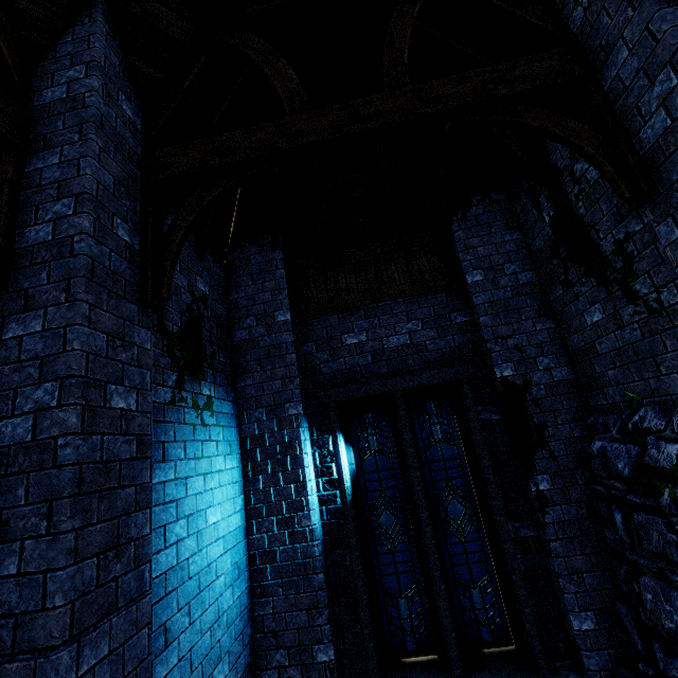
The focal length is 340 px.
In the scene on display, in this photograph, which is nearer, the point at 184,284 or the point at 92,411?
the point at 92,411

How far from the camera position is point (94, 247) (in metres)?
2.64

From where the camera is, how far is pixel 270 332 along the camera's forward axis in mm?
5402

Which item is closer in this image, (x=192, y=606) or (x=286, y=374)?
(x=192, y=606)

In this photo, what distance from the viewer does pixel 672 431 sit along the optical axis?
314cm

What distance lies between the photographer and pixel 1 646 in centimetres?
184

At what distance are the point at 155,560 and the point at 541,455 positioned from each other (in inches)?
178

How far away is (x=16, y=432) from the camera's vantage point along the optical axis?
7.16ft

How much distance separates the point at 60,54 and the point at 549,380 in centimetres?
657

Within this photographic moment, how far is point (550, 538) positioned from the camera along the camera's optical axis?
4.17 metres

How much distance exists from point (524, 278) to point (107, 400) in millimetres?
5368

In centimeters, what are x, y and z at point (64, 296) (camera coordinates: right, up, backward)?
(-197, 31, -243)

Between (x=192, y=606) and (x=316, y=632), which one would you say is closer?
(x=192, y=606)

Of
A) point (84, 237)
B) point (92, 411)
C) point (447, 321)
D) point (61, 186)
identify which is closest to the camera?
point (92, 411)

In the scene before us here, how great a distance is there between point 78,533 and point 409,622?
14.8 ft

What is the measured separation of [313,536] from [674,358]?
14.6ft

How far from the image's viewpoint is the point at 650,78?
8.46 feet

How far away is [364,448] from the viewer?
5316 mm

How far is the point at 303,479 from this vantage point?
472cm

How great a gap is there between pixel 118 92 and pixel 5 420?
317 centimetres

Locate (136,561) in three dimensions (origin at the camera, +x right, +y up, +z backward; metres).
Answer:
(-1.46, -1.60, -2.44)

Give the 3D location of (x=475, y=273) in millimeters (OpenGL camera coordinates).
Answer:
(2096, 1003, -5219)

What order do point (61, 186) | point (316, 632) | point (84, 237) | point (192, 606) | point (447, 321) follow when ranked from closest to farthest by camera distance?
point (84, 237) < point (61, 186) < point (192, 606) < point (316, 632) < point (447, 321)
